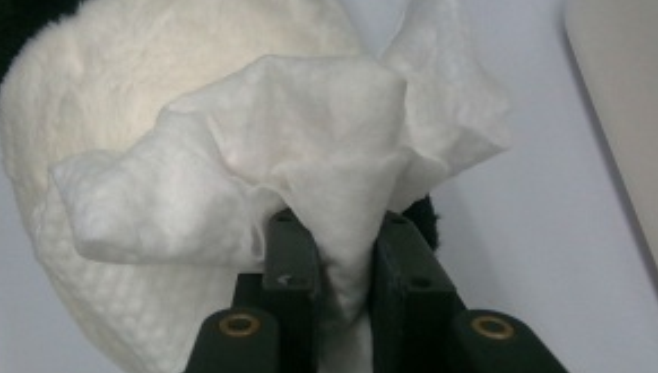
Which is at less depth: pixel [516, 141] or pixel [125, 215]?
Pixel [125, 215] is closest.
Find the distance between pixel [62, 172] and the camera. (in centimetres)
Around 10 cm.
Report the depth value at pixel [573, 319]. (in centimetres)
Looks like 22 cm.
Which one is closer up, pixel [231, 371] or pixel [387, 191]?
Pretty sure it's pixel [231, 371].
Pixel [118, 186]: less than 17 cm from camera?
yes
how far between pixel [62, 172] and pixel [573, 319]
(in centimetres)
About 21 cm apart.
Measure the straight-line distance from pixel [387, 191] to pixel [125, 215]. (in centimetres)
Around 5 cm.
